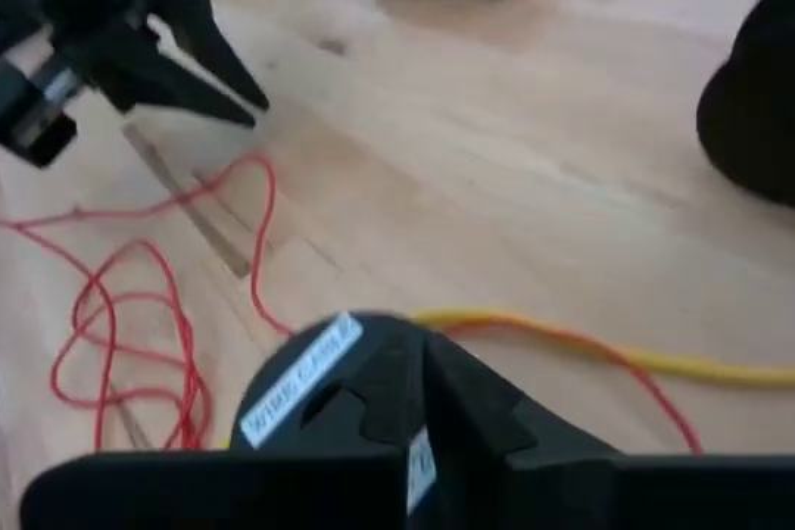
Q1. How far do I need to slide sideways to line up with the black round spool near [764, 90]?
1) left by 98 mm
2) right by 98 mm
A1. 2) right by 98 mm

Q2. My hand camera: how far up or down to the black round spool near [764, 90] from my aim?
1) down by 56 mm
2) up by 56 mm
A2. 2) up by 56 mm

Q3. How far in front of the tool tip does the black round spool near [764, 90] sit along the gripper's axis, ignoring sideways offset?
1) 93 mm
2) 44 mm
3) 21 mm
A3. 2) 44 mm

